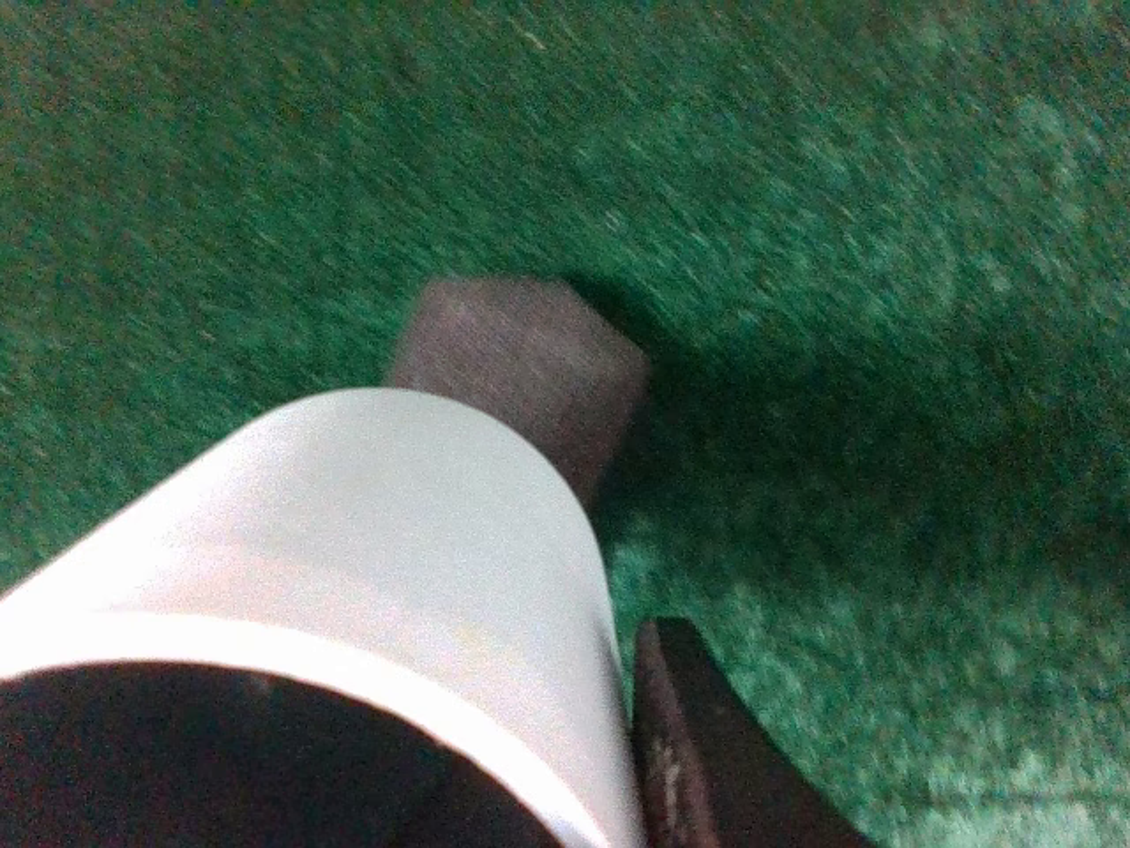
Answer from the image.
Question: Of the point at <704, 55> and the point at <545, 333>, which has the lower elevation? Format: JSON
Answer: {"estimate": "point at <704, 55>"}

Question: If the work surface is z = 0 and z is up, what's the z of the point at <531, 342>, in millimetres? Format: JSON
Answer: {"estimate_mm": 28}

